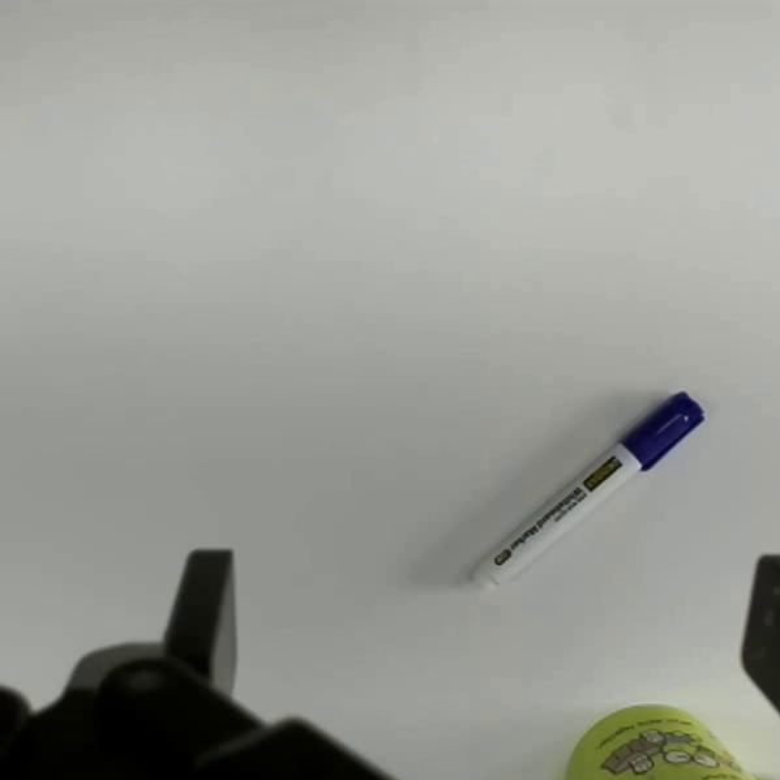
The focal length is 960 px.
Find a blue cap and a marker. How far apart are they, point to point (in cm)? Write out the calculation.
Blue cap: pixel (675, 419), depth ≈ 44.6 cm
Marker: pixel (634, 454), depth ≈ 45.1 cm
Difference in the image plane ≈ 2.4 cm
Depth difference = 45.1 − 44.6 = 0.5 cm
Total distance = √(difference in the image plane² + depth difference²) = √(2.4² + 0.5²) = 2.5 cm
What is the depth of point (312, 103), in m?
0.429
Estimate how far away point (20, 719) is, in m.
0.108
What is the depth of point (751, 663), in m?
0.161
